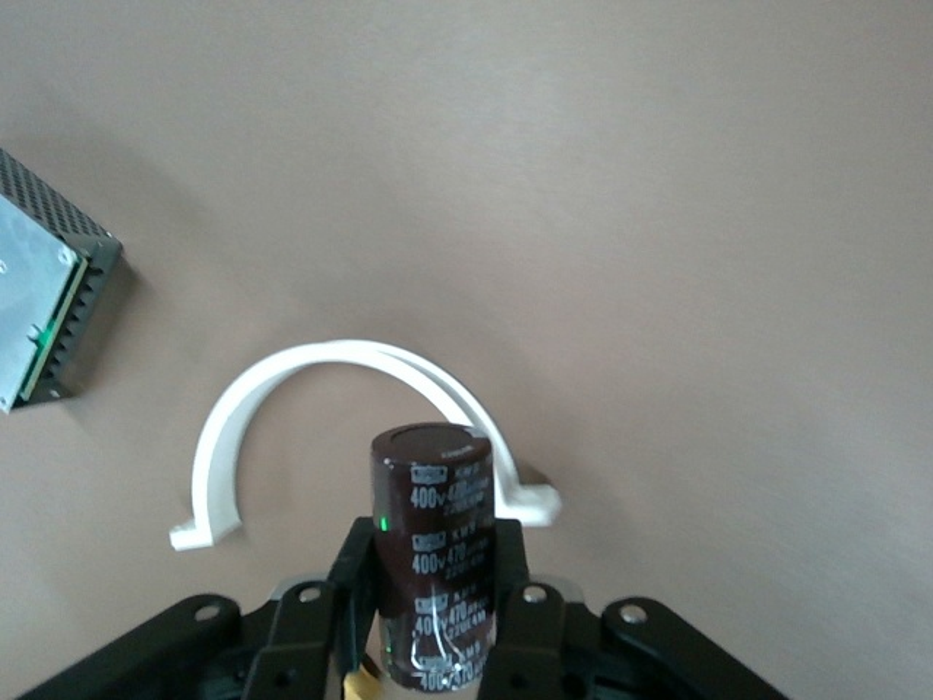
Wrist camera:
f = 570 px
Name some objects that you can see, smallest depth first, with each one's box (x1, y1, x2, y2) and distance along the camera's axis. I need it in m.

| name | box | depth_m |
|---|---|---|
| metal power supply | [0, 149, 122, 413] | 0.269 |
| white plastic arch | [171, 340, 561, 551] | 0.289 |

